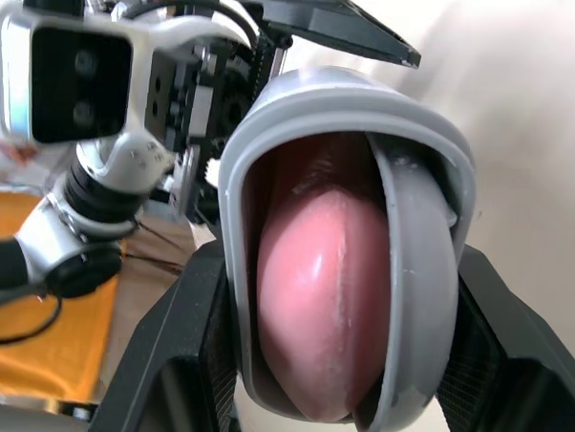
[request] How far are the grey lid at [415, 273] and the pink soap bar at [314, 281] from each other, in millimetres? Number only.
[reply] 15
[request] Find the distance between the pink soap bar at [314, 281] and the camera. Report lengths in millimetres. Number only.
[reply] 56
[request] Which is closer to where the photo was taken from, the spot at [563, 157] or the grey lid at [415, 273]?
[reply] grey lid at [415, 273]
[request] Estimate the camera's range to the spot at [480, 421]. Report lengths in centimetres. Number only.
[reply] 6
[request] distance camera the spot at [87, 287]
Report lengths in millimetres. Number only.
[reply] 318
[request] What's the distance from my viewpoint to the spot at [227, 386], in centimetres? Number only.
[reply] 7
